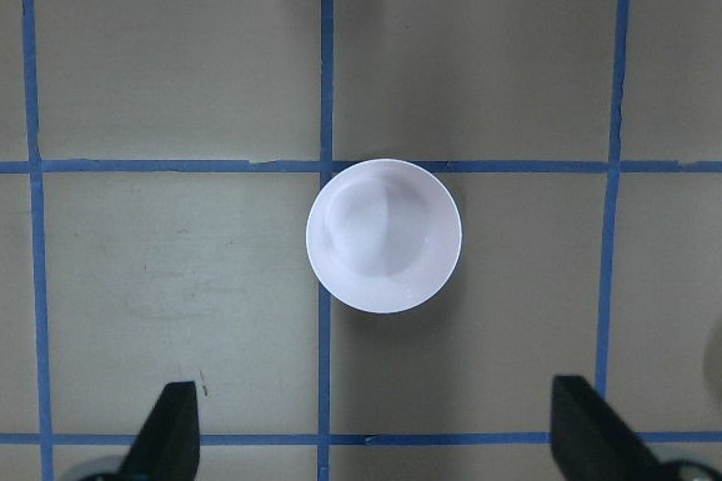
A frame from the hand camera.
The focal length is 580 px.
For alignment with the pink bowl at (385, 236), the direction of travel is right.
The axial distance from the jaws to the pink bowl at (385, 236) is 32.3 cm.
